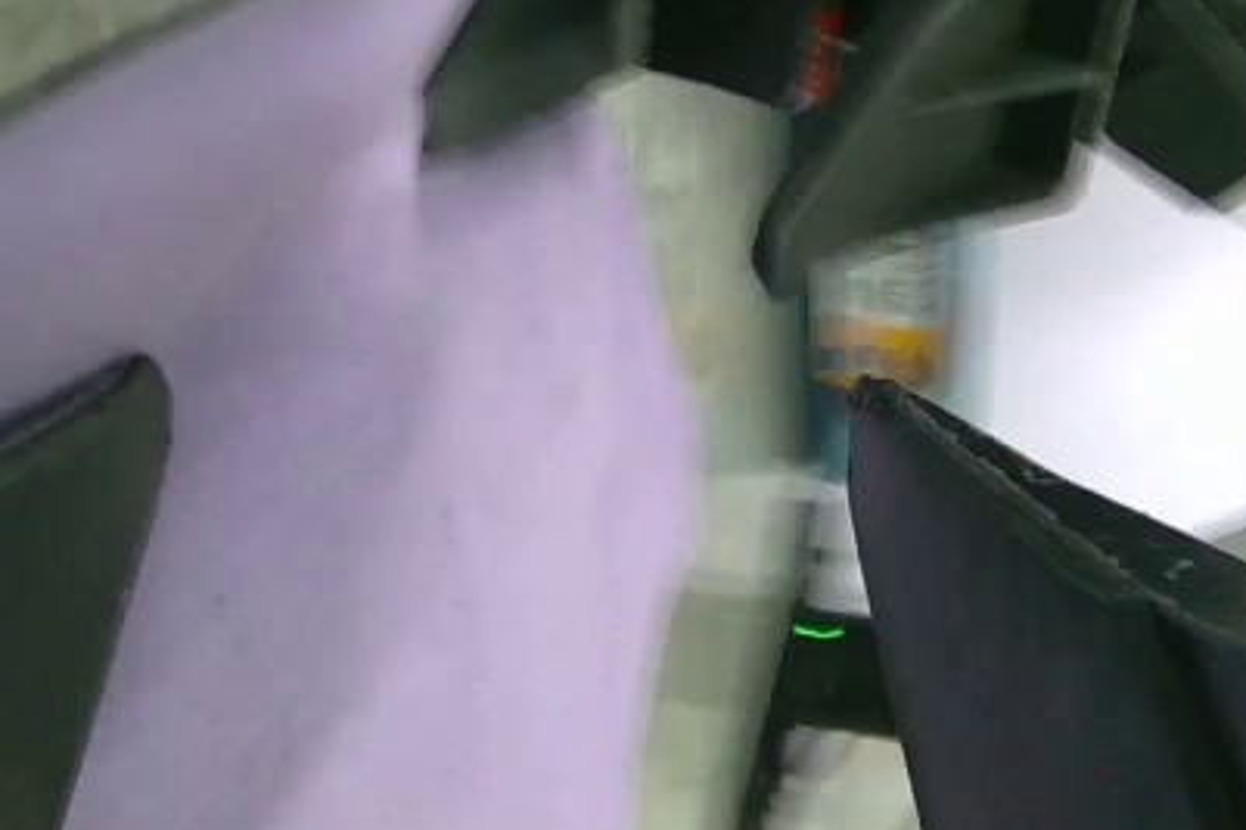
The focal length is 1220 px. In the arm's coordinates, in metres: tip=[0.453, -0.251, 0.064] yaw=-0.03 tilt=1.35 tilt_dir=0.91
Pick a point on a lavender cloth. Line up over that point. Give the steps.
Lavender cloth: at (365, 760)
Where the gripper would land: (223, 385)
Error right in the picture ≈ 0.023 m
Error up in the picture ≈ -0.057 m
Picture right, in the arm's axes = (cos(yaw), sin(yaw)) = (cos(-0.03), sin(-0.03)) = (1.000, -0.030)
Picture up, in the arm's axes = (-sin(yaw), cos(yaw)) = (0.030, 1.000)
Move = error right · picture right + error up · picture up = 0.023 · (1.000, -0.030) + (-0.057) · (0.030, 1.000) = (0.021, -0.058) m
New position = tip + move = (0.453, -0.251) + (0.021, -0.058) = (0.474, -0.309) m
Distance to move = √(0.021² + (-0.058)²) = 0.062 m
Lined up to begin with (within 0.02 m)? 0.062 ≥ 0.02, so no
